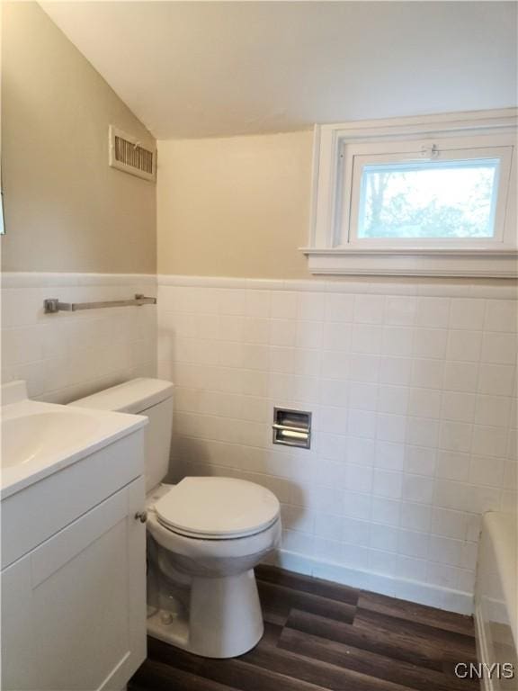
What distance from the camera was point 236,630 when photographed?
5.13 ft

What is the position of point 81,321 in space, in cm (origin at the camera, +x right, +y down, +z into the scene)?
(-64, -9, 163)

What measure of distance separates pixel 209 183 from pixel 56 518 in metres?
1.43

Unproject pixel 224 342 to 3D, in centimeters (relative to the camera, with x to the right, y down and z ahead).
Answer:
(-15, -1, 199)

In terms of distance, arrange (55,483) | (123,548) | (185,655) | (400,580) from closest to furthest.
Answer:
(55,483), (123,548), (185,655), (400,580)

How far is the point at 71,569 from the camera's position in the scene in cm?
107

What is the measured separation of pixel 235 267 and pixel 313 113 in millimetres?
659

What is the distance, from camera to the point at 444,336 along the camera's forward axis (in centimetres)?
168

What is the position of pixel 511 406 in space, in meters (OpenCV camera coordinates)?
(0.91, 0.22, 1.63)

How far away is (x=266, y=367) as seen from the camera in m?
1.94

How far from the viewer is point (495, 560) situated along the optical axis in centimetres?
143

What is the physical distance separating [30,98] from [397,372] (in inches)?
60.8

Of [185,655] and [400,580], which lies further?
[400,580]

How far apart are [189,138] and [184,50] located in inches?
16.6

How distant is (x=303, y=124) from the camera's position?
68.3 inches

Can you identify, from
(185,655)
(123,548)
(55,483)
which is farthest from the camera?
(185,655)

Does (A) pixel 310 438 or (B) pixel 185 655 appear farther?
(A) pixel 310 438

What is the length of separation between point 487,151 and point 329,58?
25.2 inches

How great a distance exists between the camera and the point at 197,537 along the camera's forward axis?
56.2 inches

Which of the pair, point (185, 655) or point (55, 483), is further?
point (185, 655)

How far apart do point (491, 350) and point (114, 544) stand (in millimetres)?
1395

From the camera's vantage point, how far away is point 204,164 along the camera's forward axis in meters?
1.92

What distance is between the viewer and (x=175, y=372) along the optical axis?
82.6 inches
